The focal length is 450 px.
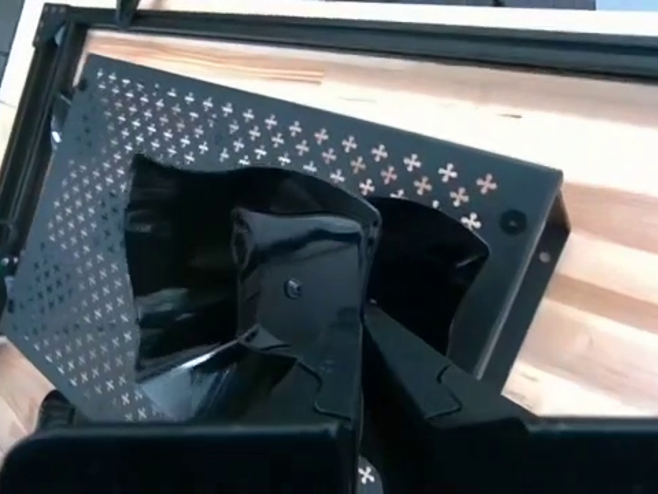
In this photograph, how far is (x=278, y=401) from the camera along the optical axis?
61 mm

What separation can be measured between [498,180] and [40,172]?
0.588 m

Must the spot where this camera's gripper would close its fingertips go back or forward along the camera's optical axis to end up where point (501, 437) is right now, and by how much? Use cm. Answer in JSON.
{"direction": "back", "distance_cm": 7.0}

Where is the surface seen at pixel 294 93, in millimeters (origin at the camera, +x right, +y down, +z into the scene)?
(-31, -135, 389)

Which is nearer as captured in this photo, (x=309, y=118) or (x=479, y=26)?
(x=309, y=118)

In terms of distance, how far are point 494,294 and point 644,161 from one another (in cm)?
17.1

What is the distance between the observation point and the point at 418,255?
0.144 meters

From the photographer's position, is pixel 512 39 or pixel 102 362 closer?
pixel 102 362

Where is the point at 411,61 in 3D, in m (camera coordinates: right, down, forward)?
(0.063, -0.142, 0.339)

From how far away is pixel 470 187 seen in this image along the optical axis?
17.4 cm

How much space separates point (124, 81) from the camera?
11.22 inches

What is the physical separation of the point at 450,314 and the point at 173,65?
0.439 meters

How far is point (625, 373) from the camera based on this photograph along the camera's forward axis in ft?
0.836

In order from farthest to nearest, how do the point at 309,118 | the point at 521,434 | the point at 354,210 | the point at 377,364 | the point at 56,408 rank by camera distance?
the point at 56,408 → the point at 309,118 → the point at 354,210 → the point at 377,364 → the point at 521,434

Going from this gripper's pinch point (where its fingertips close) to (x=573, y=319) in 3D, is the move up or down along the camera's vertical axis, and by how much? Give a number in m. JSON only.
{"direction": "down", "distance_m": 0.025}

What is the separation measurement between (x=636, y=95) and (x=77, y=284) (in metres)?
0.369

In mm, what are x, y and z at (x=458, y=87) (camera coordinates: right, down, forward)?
(93, -115, 319)

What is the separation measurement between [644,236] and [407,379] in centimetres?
25.6

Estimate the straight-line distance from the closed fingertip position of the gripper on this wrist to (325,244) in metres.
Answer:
0.028

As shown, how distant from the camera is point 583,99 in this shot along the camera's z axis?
0.280 m

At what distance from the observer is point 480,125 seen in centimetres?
30.9

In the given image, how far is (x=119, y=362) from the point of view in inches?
10.20

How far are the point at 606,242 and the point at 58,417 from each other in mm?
525

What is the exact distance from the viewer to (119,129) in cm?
28.2

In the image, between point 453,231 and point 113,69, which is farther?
point 113,69

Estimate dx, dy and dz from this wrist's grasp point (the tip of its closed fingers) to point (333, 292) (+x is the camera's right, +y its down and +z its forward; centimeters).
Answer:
(-0.7, -0.6, 1.5)

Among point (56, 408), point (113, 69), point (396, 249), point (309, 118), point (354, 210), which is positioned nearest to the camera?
point (354, 210)
